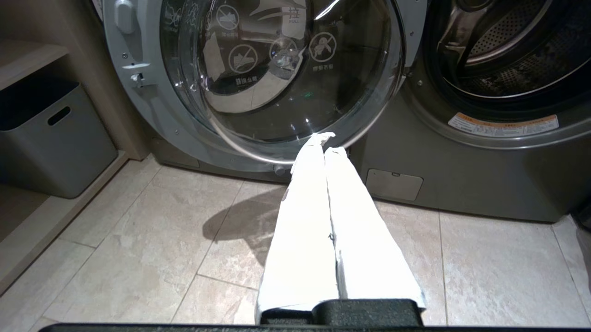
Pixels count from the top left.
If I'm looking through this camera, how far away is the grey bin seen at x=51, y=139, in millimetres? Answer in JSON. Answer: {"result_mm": 843}
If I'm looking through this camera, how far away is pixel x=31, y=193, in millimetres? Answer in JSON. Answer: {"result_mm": 991}
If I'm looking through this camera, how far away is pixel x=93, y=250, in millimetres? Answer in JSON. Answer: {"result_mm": 887}
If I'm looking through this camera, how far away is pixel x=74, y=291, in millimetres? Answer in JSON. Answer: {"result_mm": 806}
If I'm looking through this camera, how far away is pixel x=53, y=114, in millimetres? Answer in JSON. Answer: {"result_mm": 837}
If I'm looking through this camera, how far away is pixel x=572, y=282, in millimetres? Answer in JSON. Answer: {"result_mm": 789}
